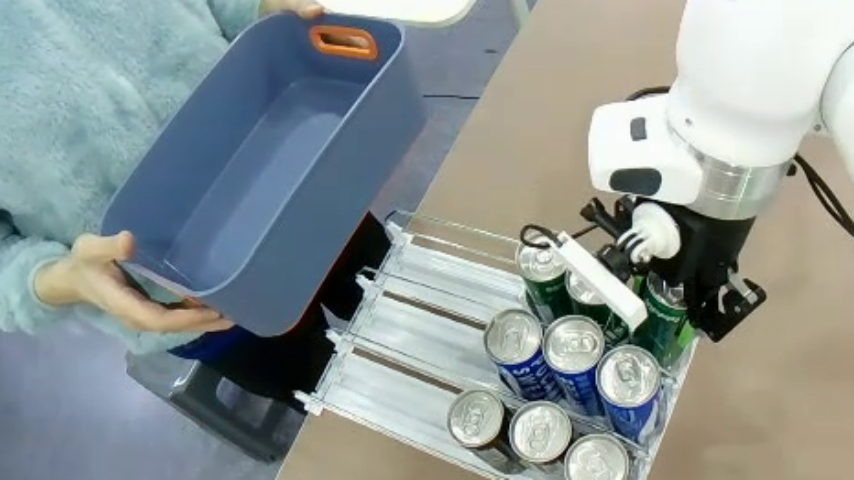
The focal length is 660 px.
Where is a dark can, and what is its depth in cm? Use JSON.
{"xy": [572, 345], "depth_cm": 53.5}
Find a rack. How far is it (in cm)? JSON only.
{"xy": [409, 350], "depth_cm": 72.7}
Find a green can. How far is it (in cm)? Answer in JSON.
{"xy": [666, 332], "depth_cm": 55.6}
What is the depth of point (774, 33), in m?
0.29
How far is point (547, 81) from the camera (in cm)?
84.1
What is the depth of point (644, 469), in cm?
60.9
